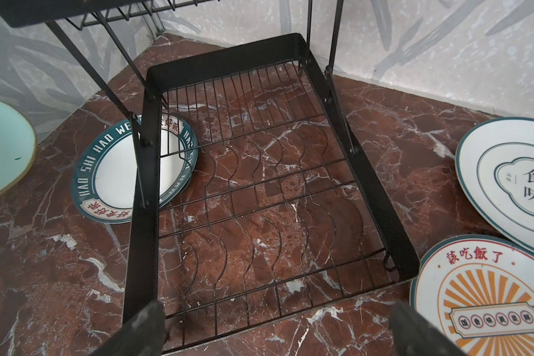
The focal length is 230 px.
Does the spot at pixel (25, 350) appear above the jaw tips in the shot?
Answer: No.
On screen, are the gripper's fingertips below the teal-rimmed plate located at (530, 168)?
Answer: Yes.
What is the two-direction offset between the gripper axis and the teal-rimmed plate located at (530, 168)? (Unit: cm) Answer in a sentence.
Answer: Aligning the claw with the teal-rimmed plate located at (530, 168) in the gripper's own frame takes 35.5 centimeters right and 3.8 centimeters down.
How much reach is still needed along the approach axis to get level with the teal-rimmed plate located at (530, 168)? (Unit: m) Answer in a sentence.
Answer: Counting only the direction the gripper points, the teal-rimmed plate located at (530, 168) is ahead of the jaw tips by 0.232 meters.
